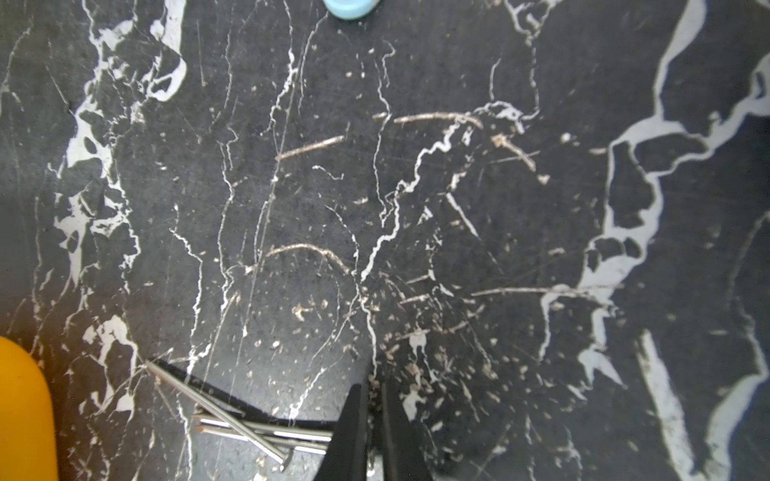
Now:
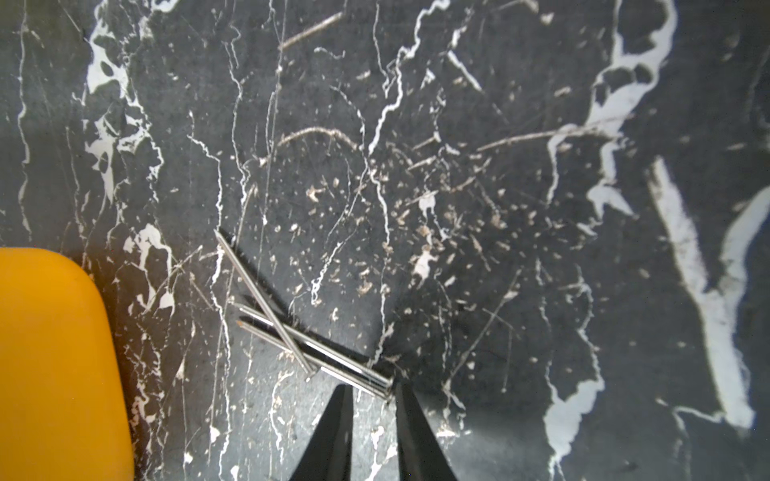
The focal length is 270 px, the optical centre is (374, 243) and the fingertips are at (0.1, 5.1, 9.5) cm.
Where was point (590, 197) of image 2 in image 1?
[580, 360]
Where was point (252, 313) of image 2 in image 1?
[221, 431]
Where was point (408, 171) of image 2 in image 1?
[400, 305]
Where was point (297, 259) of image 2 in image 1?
[276, 380]
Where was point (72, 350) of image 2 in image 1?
out of view
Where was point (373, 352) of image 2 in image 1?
out of view
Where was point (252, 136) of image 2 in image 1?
[239, 241]
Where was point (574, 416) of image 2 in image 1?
out of view
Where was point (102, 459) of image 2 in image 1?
out of view
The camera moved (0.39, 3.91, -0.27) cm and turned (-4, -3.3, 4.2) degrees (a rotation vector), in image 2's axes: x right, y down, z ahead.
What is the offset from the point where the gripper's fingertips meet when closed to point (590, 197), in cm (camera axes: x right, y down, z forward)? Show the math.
Same point in image 1: (580, 360)
Lens distortion: small
Without the rotation = (580, 360) rotated by (4, 3.3, -4.2) degrees = (608, 327)
Disparity in y = 327 - 197 = 130 px
Pixels from centre = 327 - 243 = 84 px
Depth = (focal length × move down - pixels from centre × move ahead) / disparity = (270 × 3.91 - 84 × (-0.27)) / 130 = (1055.7 - (-22.68)) / 130 = 1078.38 / 130 = 8.3 cm
Right of the camera = (x - centre x) × depth / focal length = (590 - 374) × 8.3 / 270 = 6.6 cm
Down from the camera = (y - centre y) × depth / focal length = (197 - 243) × 8.3 / 270 = -1.4 cm
From the fingertips = (right, down, depth) - fingertips = (6.6, -1.4, 8.3) - (0.1, 5.1, 9.5) = (6.5, -6.5, -1.2) cm
Would the fingertips close on that exact spot? no
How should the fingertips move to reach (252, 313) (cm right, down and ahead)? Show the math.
Same point in image 1: (221, 431)
Lens distortion: small
Without the rotation = (221, 431) rotated by (4, 3.3, -4.2) degrees = (259, 409)
Disparity in y = 409 - 313 = 96 px
Pixels from centre = 409 - 243 = 166 px
Depth = (focal length × move down - pixels from centre × move ahead) / disparity = (270 × 3.91 - 166 × (-0.27)) / 96 = (1055.7 - (-44.82)) / 96 = 1100.52 / 96 = 11.5 cm
Right of the camera ≈ -5.2 cm
Down from the camera ≈ 2.8 cm
From the fingertips = (right, down, depth) - fingertips = (-5.2, 2.8, 11.5) - (0.1, 5.1, 9.5) = (-5.3, -2.3, 2.0) cm
Would the fingertips close on that exact spot? no
